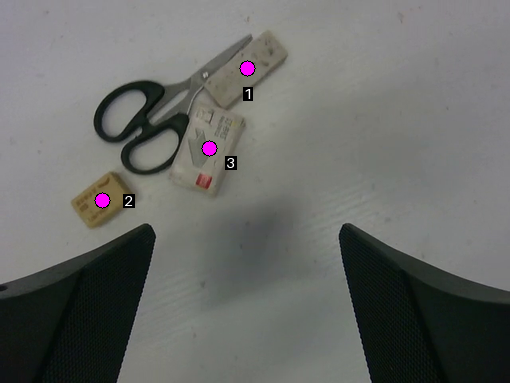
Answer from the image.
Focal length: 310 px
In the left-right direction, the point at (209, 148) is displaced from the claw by 0.9 inches to the left.
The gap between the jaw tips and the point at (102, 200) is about 4.0 inches.
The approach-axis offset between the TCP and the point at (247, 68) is 4.2 inches.
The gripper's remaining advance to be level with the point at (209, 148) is 2.6 inches.
